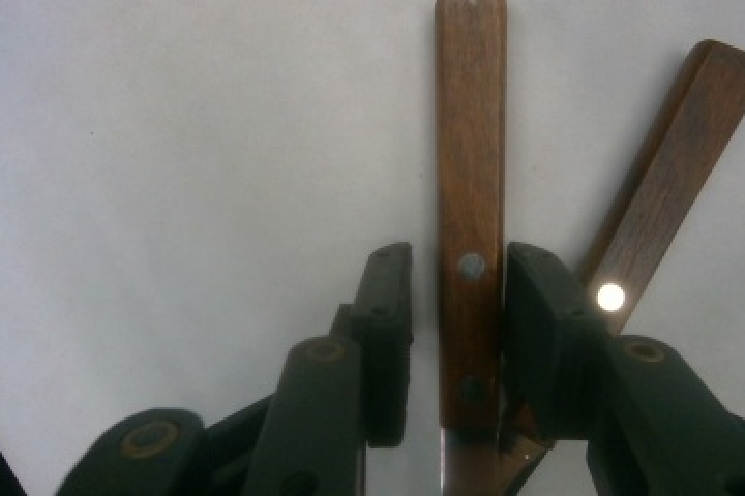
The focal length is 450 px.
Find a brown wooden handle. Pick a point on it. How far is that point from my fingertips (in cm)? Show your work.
Where the fingertips would meet: at (455, 274), depth ≈ 11.2 cm
Brown wooden handle: at (460, 145), depth ≈ 10.1 cm
Ahead = object depth - fingertip depth = 10.1 - 11.2 = -1.1 cm
Right of the fingertips ≈ 0.0 cm
Down from the fingertips ≈ -3.0 cm
Total distance = √(ahead² + right² + down²) = √((-1.1)² + 0.0² + (-3.0)²) = 3.2 cm
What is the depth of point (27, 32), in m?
0.112
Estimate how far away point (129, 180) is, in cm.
11.3
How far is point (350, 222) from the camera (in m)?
0.112
